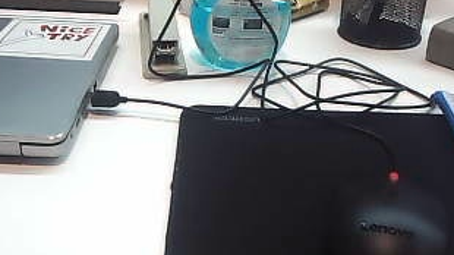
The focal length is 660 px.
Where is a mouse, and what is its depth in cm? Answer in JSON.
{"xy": [388, 226], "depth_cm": 33.4}
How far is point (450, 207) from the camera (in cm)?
40.4
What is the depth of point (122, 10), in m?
0.715
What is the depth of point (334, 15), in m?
0.731
